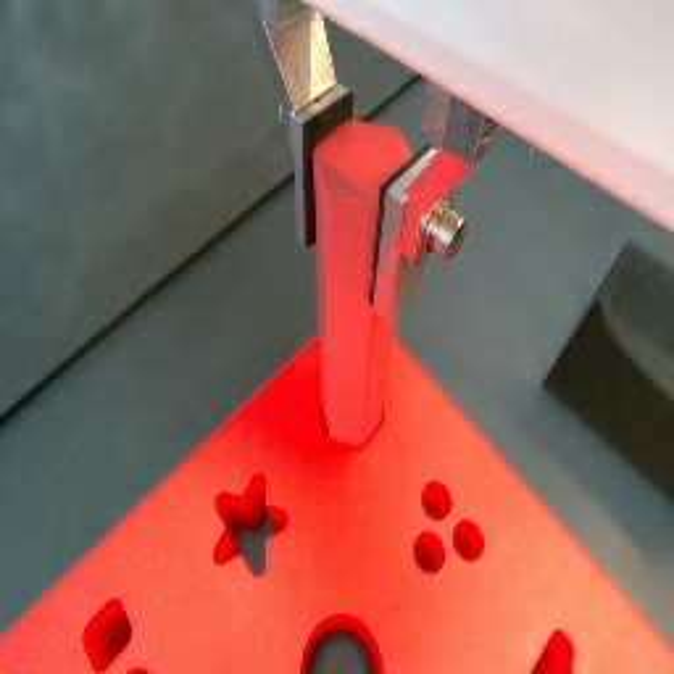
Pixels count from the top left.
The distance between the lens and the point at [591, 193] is 38.0 cm.
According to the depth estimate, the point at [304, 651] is 17.8 cm from the camera.
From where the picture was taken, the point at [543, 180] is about 38.8 cm away.
